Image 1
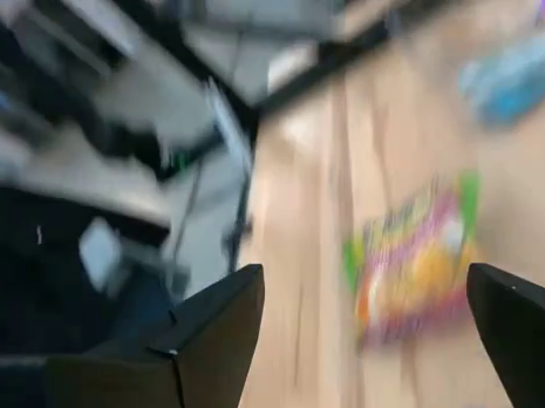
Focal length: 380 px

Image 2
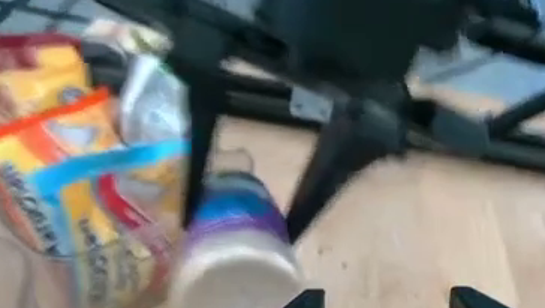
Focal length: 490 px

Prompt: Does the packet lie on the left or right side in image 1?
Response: Right

